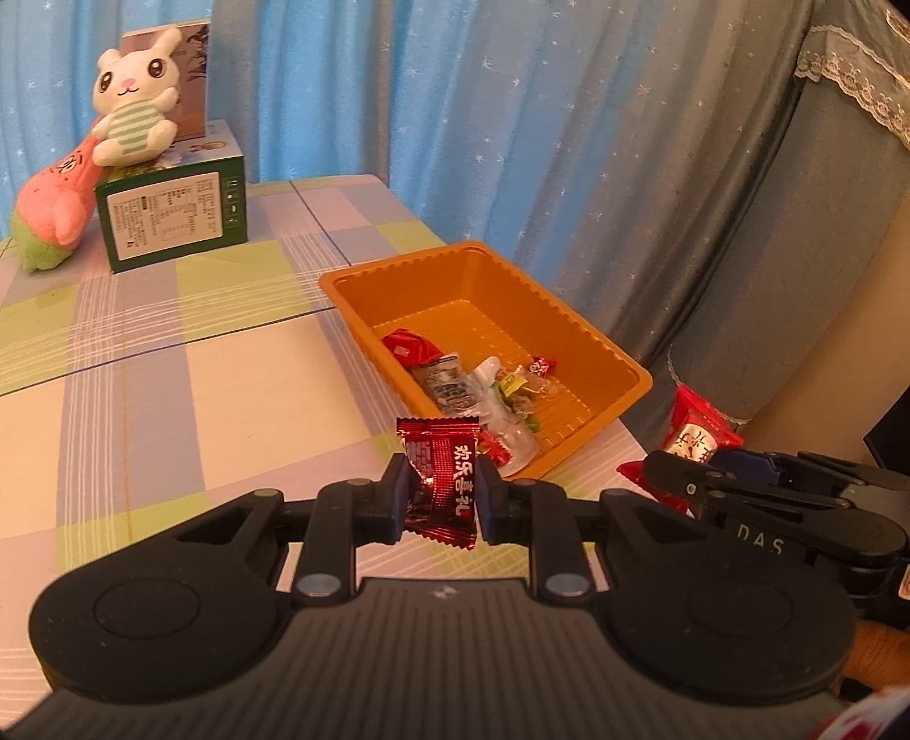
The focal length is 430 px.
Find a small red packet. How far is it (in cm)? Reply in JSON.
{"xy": [441, 448], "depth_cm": 15.7}
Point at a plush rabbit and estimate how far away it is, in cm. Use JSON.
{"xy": [134, 93], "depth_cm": 33.6}
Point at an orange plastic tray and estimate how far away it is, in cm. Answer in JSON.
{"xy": [459, 296], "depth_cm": 51.6}
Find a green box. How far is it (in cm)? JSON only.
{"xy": [178, 204], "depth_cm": 43.6}
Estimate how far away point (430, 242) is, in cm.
61.5
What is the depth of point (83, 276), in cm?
41.6
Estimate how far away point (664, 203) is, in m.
0.931
